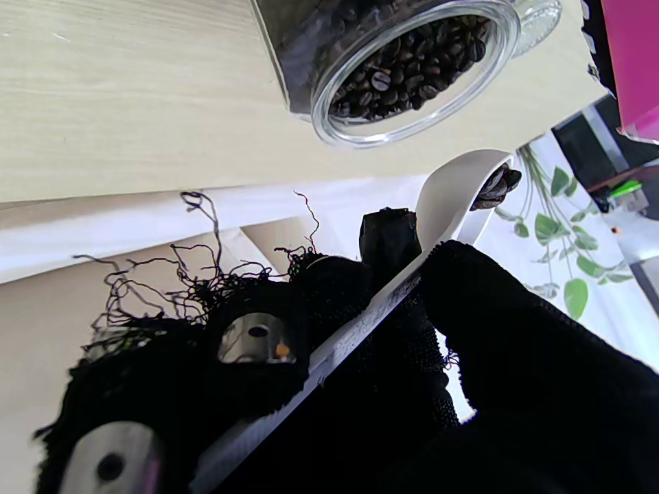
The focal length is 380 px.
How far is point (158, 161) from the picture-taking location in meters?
0.40

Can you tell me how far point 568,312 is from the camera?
0.83 metres

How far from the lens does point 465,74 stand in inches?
7.21

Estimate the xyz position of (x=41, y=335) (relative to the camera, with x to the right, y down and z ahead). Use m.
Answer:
(-0.266, 0.082, 0.342)

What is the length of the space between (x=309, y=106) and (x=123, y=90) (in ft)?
0.67

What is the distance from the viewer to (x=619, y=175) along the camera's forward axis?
2.21 m

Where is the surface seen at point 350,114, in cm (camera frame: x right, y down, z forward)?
(1.0, -6.5, 18.6)

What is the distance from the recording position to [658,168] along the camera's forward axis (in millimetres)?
2349

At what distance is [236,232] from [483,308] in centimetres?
44.2

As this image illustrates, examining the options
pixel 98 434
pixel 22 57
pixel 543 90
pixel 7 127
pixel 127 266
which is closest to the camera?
pixel 98 434

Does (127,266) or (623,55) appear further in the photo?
(127,266)

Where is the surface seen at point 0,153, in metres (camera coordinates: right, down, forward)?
(-0.274, -0.078, 0.307)

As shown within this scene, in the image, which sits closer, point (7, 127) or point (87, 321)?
point (7, 127)

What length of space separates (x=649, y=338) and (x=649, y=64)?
3.515ft

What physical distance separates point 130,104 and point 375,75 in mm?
231

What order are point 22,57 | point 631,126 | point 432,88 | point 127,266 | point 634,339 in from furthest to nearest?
point 634,339 → point 127,266 → point 22,57 → point 432,88 → point 631,126

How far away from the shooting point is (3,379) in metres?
0.32

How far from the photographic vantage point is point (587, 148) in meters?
2.34

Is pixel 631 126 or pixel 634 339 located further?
pixel 634 339

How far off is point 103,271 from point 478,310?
0.41m

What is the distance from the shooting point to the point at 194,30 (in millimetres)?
265

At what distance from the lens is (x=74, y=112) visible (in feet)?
0.97

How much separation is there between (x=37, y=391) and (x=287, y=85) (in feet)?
1.13
